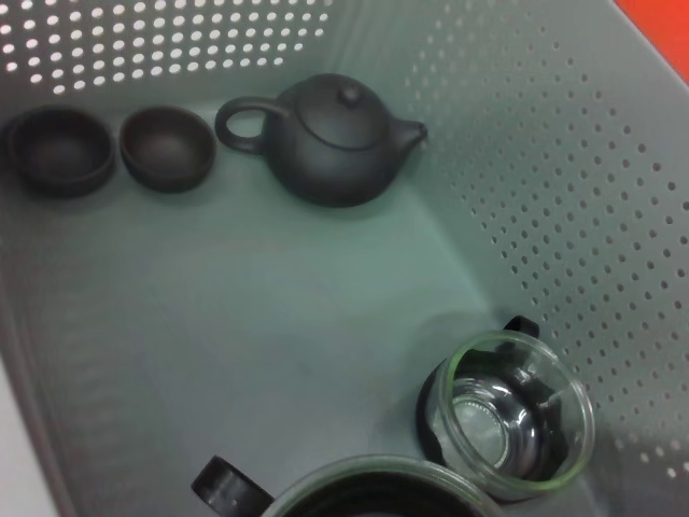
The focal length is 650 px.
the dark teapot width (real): 8.2 cm
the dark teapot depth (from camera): 34.5 cm
